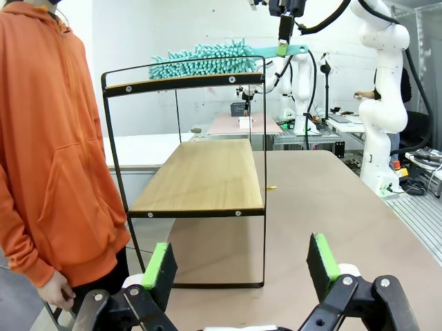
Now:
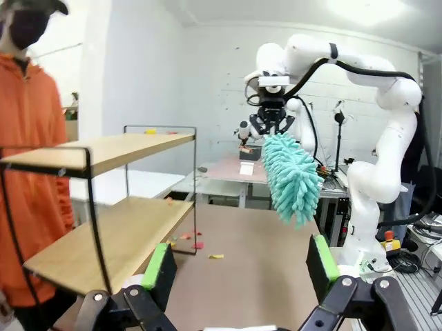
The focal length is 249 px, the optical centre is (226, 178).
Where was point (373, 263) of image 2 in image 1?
[390, 187]
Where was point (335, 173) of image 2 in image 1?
[327, 121]
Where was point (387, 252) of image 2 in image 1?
[399, 178]
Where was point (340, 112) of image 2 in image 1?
[326, 63]
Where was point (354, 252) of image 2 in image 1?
[374, 178]
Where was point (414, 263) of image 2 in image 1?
[421, 187]
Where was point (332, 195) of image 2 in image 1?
[329, 140]
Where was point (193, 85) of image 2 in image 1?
[172, 50]
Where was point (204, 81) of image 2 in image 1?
[183, 45]
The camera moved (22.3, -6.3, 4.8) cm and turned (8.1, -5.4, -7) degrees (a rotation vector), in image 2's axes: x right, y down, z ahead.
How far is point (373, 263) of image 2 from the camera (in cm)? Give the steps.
In image 1: (390, 187)
Lens distortion: too large to triangulate
Estimated depth ≈ 78.1 cm
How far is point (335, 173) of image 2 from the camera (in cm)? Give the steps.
In image 1: (327, 121)
Lens distortion: too large to triangulate
Estimated depth ≈ 216.5 cm
